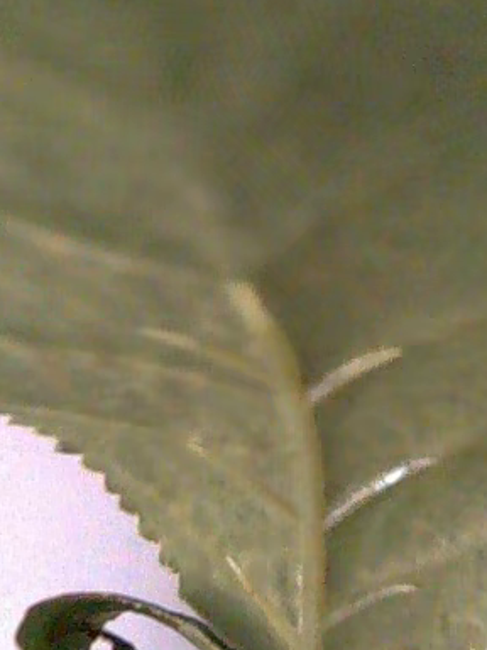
* **range to the spot at pixel [122, 572]:** 10.1 cm
* **direct distance the spot at pixel [122, 572]–the spot at pixel [54, 554]:** 1.1 cm
* **the spot at pixel [82, 496] depth from viewpoint:** 10.1 cm
* **the spot at pixel [54, 554] range from camera:** 10.2 cm
* **Euclidean the spot at pixel [4, 495]–the spot at pixel [97, 578]:** 1.9 cm
* **the spot at pixel [82, 496] ↔ the spot at pixel [12, 496] distance:** 1.0 cm
